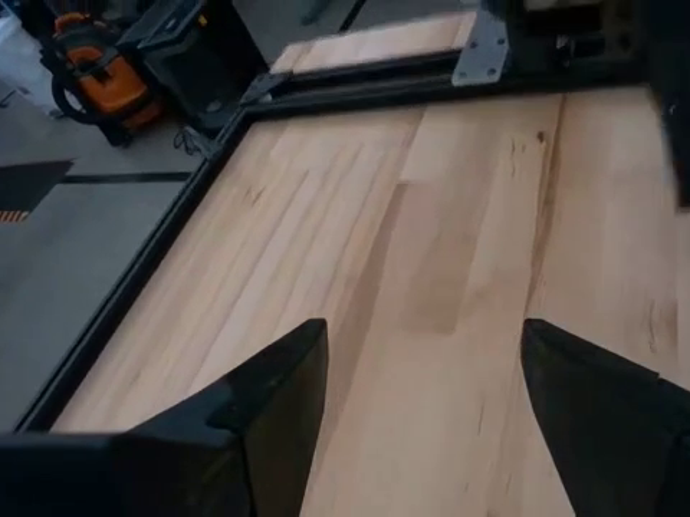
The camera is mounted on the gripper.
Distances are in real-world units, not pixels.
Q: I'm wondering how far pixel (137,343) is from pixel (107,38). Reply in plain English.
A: The straight-line distance between pixel (107,38) and pixel (137,343) is 253.9 centimeters.
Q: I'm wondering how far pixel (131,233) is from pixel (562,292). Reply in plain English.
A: The straight-line distance between pixel (562,292) and pixel (131,233) is 215.1 centimeters.
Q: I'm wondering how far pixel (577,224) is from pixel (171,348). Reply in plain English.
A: The straight-line distance between pixel (171,348) and pixel (577,224) is 36.0 centimeters.
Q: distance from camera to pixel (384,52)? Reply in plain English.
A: The distance from the camera to pixel (384,52) comes out to 58.8 centimeters.
